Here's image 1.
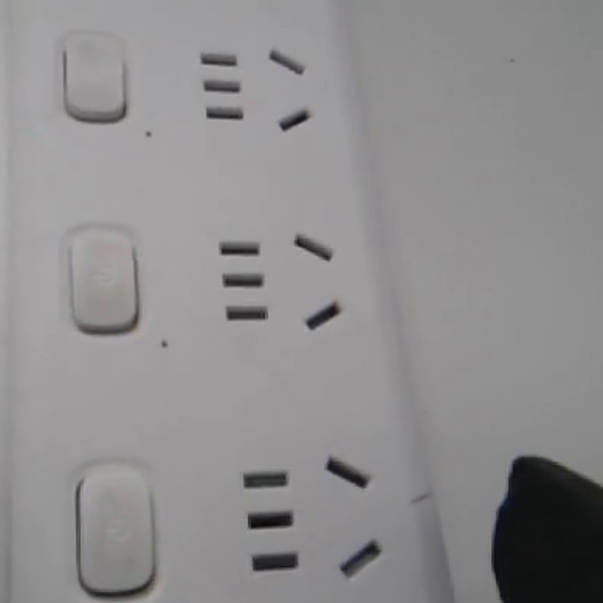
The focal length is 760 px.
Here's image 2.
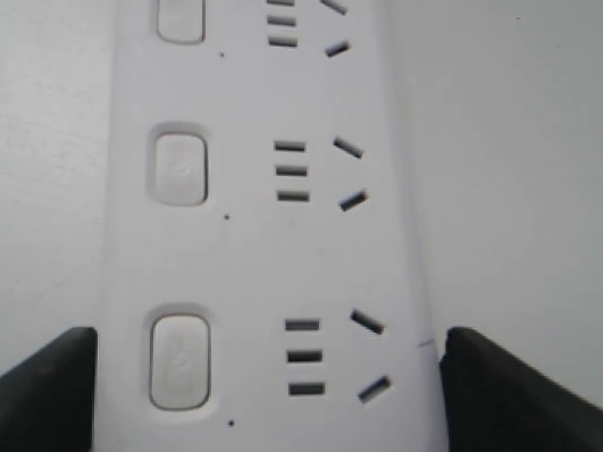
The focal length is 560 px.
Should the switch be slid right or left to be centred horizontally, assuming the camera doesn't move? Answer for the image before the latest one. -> Right
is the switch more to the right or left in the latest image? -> Left
